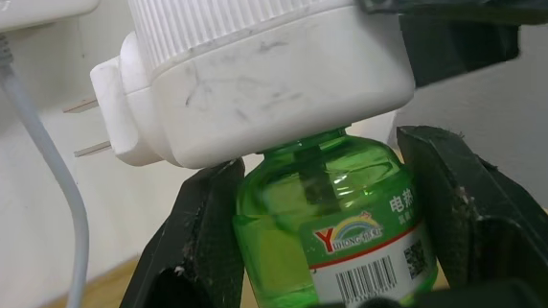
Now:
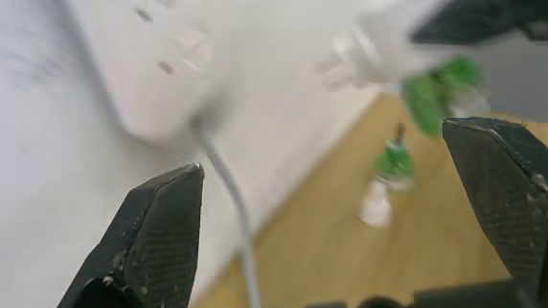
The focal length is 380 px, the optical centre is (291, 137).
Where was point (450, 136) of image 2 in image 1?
on the gripper
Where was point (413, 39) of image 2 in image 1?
moved
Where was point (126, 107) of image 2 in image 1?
out of view
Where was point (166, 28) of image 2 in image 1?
out of view
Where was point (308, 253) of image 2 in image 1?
out of view
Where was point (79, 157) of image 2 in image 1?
out of view
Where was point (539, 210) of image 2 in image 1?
on the gripper
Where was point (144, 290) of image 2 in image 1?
on the gripper
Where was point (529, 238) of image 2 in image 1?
on the gripper
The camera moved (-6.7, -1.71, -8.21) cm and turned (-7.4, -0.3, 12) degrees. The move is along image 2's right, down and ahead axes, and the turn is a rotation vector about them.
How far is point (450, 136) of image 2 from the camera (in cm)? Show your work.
In image 1: it moves with the camera, so can't triangulate
Estimated depth ≈ 10.2 cm
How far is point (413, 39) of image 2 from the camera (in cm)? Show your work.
In image 1: it moved, so can't triangulate
Estimated depth ≈ 18.6 cm
